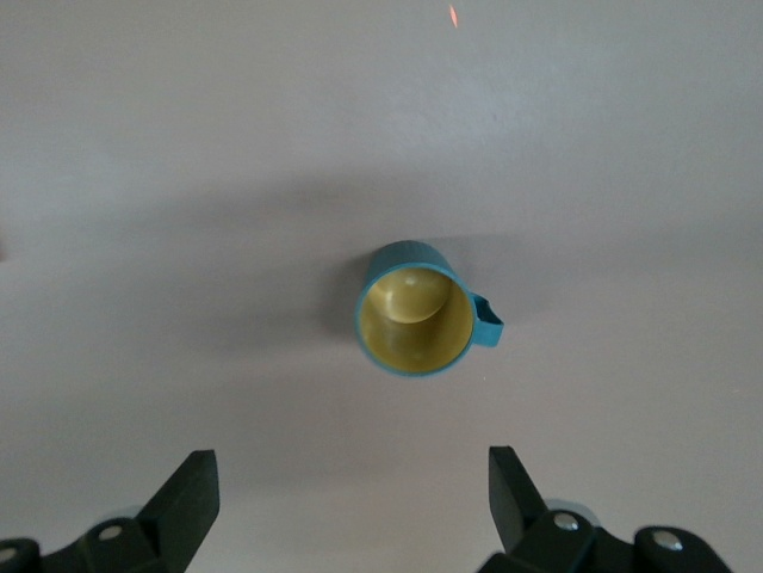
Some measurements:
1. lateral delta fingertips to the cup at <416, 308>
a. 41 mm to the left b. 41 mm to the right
b.
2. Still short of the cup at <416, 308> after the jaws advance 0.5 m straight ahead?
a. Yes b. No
b.
